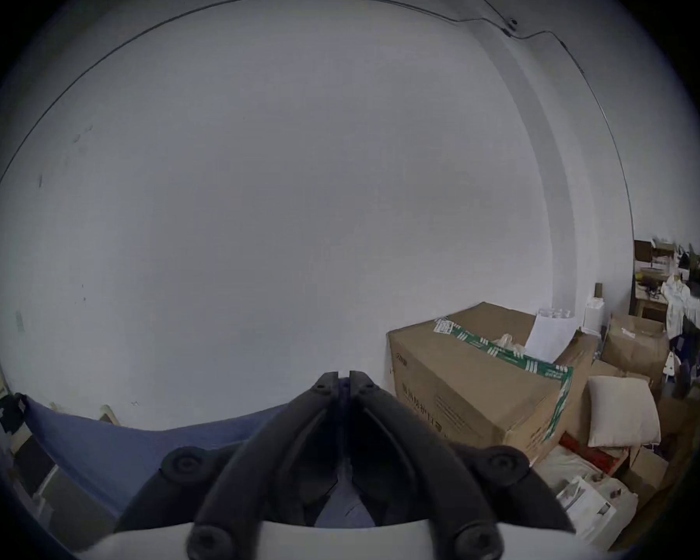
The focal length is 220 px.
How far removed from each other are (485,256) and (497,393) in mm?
751

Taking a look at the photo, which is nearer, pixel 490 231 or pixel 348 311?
pixel 348 311

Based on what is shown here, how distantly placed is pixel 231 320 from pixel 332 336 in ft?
1.253

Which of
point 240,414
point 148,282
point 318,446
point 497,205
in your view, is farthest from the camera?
point 497,205

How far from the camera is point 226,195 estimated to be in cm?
66.1

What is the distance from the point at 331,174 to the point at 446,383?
2.509 ft

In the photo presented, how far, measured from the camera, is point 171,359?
25.98 inches

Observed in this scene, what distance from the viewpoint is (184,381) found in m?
0.679

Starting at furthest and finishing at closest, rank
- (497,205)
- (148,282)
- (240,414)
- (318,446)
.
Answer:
(497,205)
(240,414)
(148,282)
(318,446)

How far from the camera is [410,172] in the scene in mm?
808

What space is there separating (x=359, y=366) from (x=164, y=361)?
826mm

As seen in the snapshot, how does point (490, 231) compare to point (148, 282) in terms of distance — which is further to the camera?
point (490, 231)

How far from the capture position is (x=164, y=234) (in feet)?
2.010

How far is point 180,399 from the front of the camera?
67.8cm

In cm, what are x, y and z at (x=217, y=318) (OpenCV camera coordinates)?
(-48.1, 13.8, 70.0)

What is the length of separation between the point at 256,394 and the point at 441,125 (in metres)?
1.441

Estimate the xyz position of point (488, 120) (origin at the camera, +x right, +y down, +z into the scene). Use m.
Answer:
(0.796, -0.906, 0.882)

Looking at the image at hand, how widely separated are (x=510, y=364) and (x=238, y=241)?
0.927 meters

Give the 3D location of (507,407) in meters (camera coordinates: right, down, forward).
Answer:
(0.343, 0.272, 0.344)

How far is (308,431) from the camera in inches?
2.48

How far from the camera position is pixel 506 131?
923 millimetres

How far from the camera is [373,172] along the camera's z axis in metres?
0.774

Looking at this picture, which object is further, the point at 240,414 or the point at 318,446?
the point at 240,414
